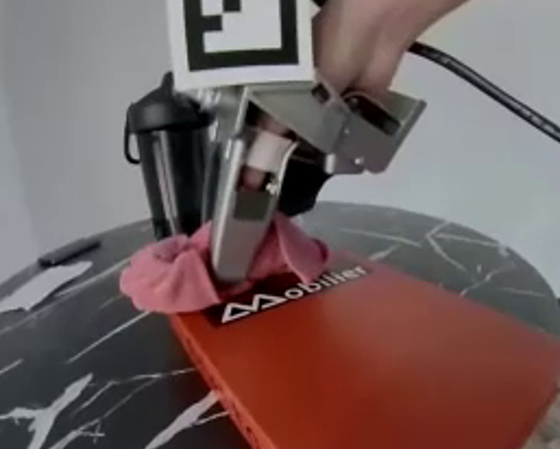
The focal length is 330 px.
Query: depth from camera for the book seen at (369,389)
Round it.
Result: From the lens, the book seen at (369,389) is about 0.11 metres away.
Query: depth from camera for the spot at pixel (166,419)
Round it.
Result: Measured from the camera, the spot at pixel (166,419) is 0.17 metres away.
Query: How far is it from the book seen at (369,389) over to the spot at pixel (524,46)? Round it.
Result: From the book seen at (369,389) to the spot at pixel (524,46) it is 1.33 metres.
